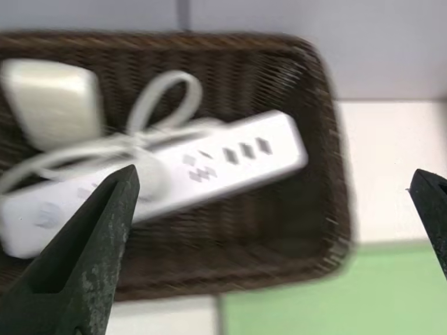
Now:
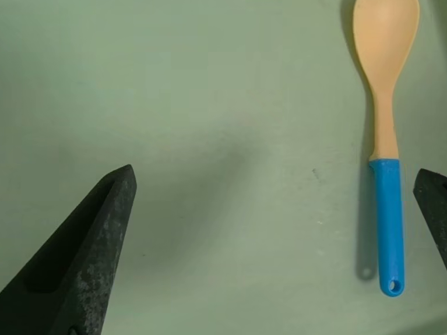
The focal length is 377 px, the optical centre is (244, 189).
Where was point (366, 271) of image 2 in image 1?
out of view
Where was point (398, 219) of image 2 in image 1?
out of view
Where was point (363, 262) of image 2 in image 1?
out of view
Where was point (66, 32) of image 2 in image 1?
[387, 289]
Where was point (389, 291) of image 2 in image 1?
out of view
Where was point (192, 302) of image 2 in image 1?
out of view
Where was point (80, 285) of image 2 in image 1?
on the gripper
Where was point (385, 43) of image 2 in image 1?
out of view
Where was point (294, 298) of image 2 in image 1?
out of view
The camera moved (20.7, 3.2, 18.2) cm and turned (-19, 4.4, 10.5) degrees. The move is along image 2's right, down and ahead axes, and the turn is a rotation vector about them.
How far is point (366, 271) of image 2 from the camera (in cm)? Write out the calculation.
In image 1: out of view, so can't triangulate
Depth ≈ 22.4 cm
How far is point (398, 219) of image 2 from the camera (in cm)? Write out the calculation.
In image 1: out of view, so can't triangulate
Depth ≈ 21.0 cm
